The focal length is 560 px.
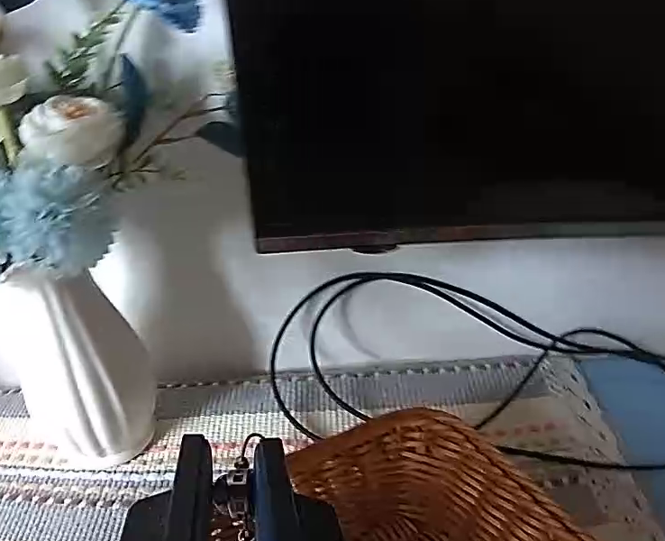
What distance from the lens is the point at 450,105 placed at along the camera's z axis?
26.1cm

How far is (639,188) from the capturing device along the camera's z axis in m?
0.278

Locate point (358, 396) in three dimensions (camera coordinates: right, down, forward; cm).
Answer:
(2.1, 9.4, 41.1)

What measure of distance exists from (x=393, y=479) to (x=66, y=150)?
0.820 ft

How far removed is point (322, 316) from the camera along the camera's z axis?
1.397 feet

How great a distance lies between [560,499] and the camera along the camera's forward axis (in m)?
0.309

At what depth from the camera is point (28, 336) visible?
0.995 ft

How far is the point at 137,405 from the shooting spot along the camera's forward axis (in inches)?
13.58

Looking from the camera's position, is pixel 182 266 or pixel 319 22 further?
pixel 182 266

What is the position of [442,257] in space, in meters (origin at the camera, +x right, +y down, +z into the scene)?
(0.084, -0.010, 0.413)

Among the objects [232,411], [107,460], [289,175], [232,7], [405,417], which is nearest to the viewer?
[232,7]

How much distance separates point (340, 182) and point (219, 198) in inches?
5.45

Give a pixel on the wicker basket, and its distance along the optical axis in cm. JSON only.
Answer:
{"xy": [489, 523], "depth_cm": 26.1}

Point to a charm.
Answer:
(237,491)

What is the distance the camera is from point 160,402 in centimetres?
41.4

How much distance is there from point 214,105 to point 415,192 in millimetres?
149

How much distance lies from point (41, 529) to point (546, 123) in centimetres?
38.8

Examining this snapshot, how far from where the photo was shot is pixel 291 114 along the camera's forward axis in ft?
0.858

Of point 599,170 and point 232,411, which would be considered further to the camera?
point 232,411
